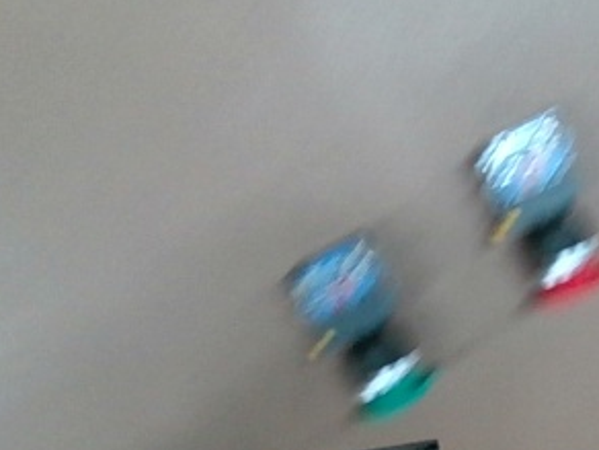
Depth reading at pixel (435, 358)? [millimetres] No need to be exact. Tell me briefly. 375 millimeters, roughly.
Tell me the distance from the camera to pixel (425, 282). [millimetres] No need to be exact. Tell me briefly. 371 millimeters from the camera.
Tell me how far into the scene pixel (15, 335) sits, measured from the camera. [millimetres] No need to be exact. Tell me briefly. Close to 391 millimeters.
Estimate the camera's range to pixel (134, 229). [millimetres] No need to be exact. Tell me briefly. Depth: 380 millimeters.
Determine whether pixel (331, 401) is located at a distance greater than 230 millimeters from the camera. yes
